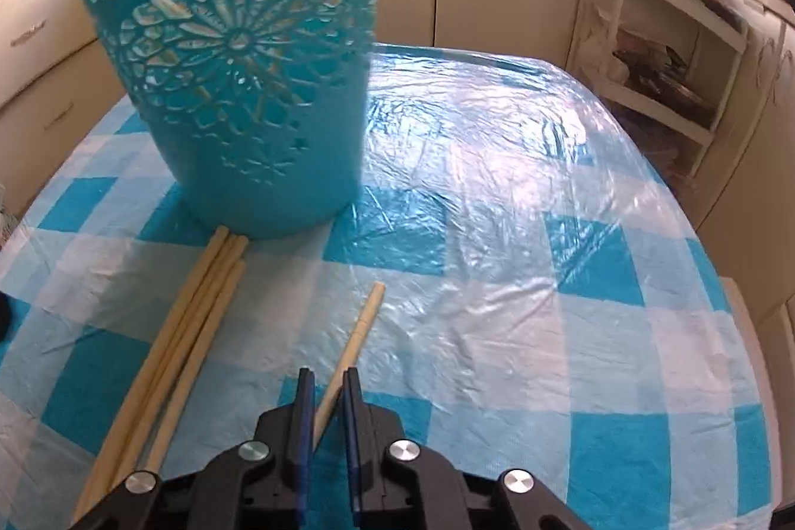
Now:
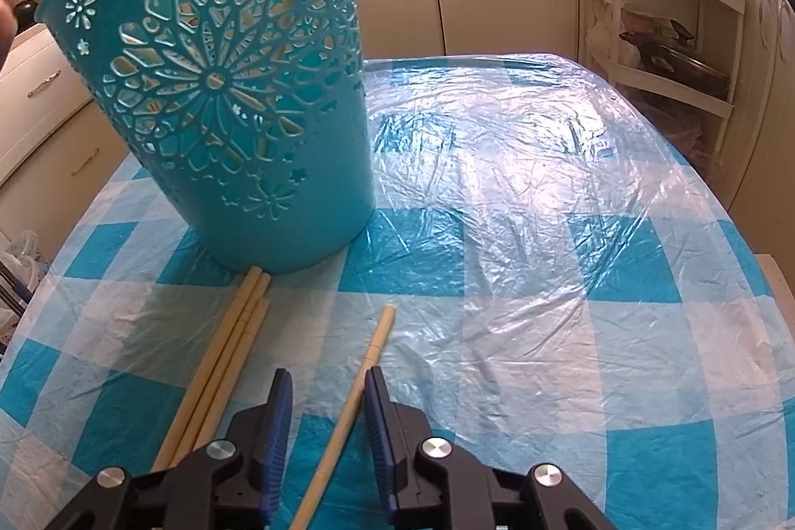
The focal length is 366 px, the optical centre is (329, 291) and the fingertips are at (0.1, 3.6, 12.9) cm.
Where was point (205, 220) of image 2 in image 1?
[196, 179]
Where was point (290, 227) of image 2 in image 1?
[282, 193]
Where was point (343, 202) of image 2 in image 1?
[335, 175]
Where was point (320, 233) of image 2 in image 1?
[309, 203]
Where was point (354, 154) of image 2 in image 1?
[352, 130]
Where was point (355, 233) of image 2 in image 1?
[341, 206]
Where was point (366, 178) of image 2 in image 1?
[358, 155]
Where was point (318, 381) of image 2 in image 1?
[301, 345]
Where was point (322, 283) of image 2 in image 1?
[306, 252]
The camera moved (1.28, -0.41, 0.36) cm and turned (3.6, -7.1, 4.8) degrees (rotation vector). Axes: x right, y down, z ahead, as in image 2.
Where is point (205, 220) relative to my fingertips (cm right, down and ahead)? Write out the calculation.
Match in image 1: (196, 179)
Lens distortion: too large to triangulate
Estimated depth ≈ 15.0 cm
Right of the camera ≈ -5.4 cm
Down from the camera ≈ -3.1 cm
From the fingertips = (right, down, depth) − fingertips = (-5.4, -3.1, 15.0) − (0.1, 3.6, 12.9) = (-5.5, -6.7, 2.1) cm
Between the fingers? no
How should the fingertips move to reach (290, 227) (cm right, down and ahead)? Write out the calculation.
Match in image 1: (282, 193)
Lens distortion: small
Without the rotation = (282, 193) rotated by (-3.6, 7.1, -4.8) degrees = (321, 220)
Parallax in x = 321 − 290 = 31 px
Pixels from centre = 321 − 329 = -8 px
Depth = (focal length × move right − pixels from centre × move ahead) ÷ parallax = (366 × 1.28 − (-8) × 0.36) ÷ 31 = (468.48 − (-2.88)) ÷ 31 = 471.36 ÷ 31 = 15.2 cm
Right of the camera = (x − centre x) × depth ÷ focal length = (290 − 329) × 15.2 ÷ 366 = -1.6 cm
Down from the camera = (y − centre y) × depth ÷ focal length = (227 − 291) × 15.2 ÷ 366 = -2.7 cm
From the fingertips = (right, down, depth) − fingertips = (-1.6, -2.7, 15.2) − (0.1, 3.6, 12.9) = (-1.7, -6.3, 2.3) cm
Between the fingers? no
